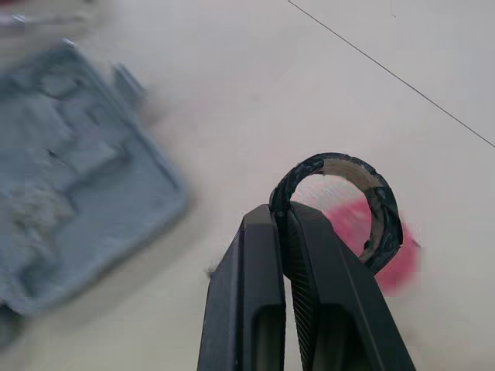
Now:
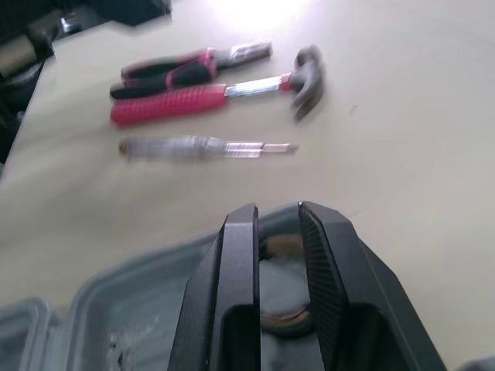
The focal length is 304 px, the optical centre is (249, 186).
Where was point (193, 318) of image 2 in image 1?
on the gripper
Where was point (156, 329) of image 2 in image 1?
[11, 127]
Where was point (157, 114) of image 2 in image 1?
out of view
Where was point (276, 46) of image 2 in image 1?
out of view
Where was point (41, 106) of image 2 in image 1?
out of view
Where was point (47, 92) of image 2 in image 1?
out of view
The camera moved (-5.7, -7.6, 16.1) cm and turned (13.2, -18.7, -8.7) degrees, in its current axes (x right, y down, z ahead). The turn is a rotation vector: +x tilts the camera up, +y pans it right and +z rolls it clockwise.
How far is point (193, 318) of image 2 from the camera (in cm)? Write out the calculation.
In image 1: it moves with the camera, so can't triangulate
Depth by eye ≈ 6.0 cm
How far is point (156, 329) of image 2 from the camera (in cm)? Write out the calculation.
In image 1: (11, 127)
Lens distortion: small
Without the rotation = (11, 127) rotated by (-13.2, 18.7, 8.7) degrees = (150, 180)
Shift in y = 180 − 329 = -149 px
Pixels from centre = 180 − 186 = -6 px
Depth = (focal length × move down − pixels from centre × move ahead) ÷ shift = (304 × (-7.6) − (-6) × 16.1) ÷ (-149) = (-2310.4 − (-96.6)) ÷ (-149) = -2213.8 ÷ (-149) = 14.9 cm
